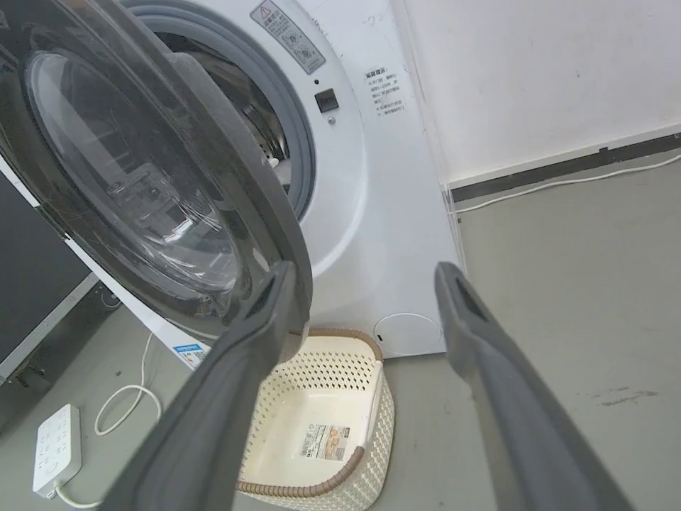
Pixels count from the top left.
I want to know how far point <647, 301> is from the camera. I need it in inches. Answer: In camera coordinates, point <647, 301> has a depth of 21.9 in.
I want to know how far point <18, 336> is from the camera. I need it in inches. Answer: In camera coordinates, point <18, 336> has a depth of 38.9 in.
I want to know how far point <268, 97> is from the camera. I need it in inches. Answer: In camera coordinates, point <268, 97> has a depth of 15.6 in.
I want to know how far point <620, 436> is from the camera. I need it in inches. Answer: In camera coordinates, point <620, 436> has a depth of 17.1 in.
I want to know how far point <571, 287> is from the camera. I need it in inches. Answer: In camera coordinates, point <571, 287> has a depth of 25.1 in.
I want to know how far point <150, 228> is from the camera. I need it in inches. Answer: In camera coordinates, point <150, 228> has a depth of 21.1 in.
